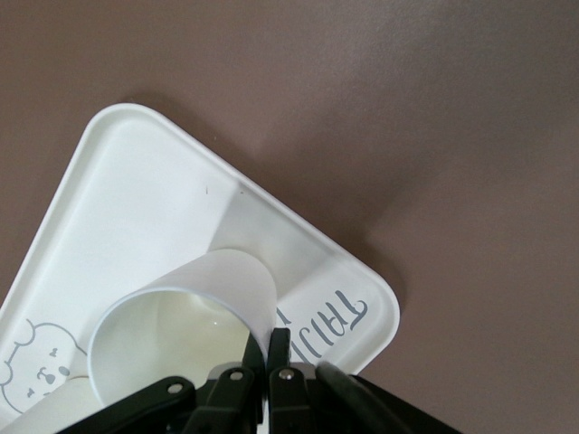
Query: What's the range from the camera to the tray at pixel (x=146, y=190)?
Result: 21.8 cm
Query: Where along the depth axis is the spot at (x=419, y=149), counting from the camera?
Result: 19.3 cm
Query: What distance is there between the cup at pixel (x=181, y=312) and the tray at pixel (x=146, y=190)?
Result: 7.9 cm
Query: What distance is the cup at pixel (x=181, y=312) from the camera at?
Result: 19.8 cm
Query: Is the spot at (x=233, y=367) farther from the camera than the spot at (x=136, y=188)?
Result: no
Query: I need to know if the spot at (x=207, y=105) is closer than 30 cm to the camera.
Result: yes
Query: Let me know the depth of the spot at (x=221, y=74).
Result: 19.6 cm
